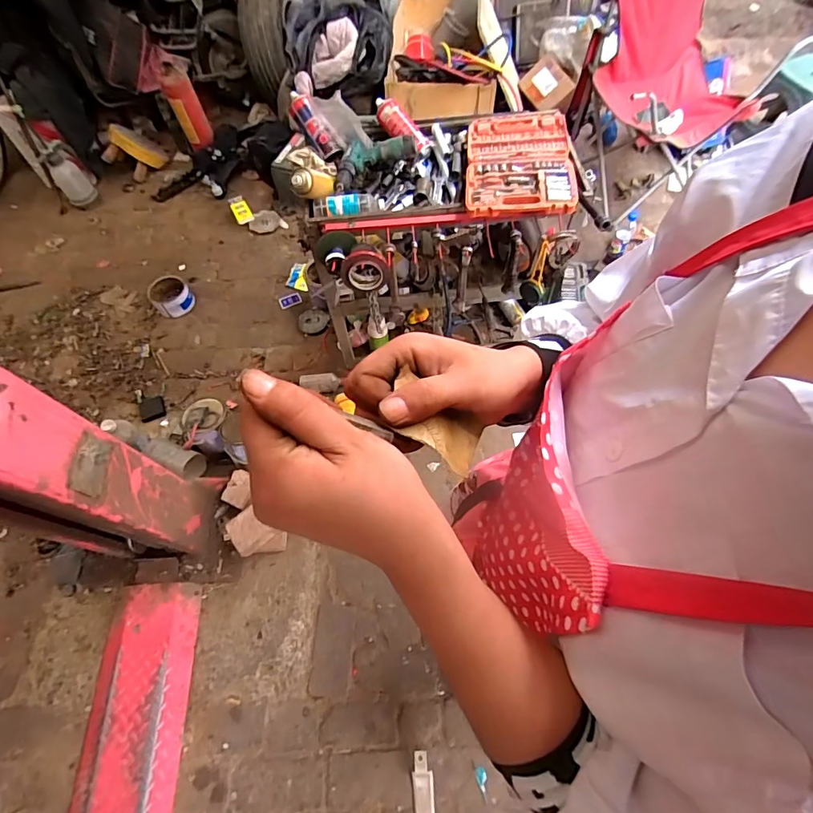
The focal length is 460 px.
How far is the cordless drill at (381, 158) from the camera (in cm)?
114.8
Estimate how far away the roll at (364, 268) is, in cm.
109.9
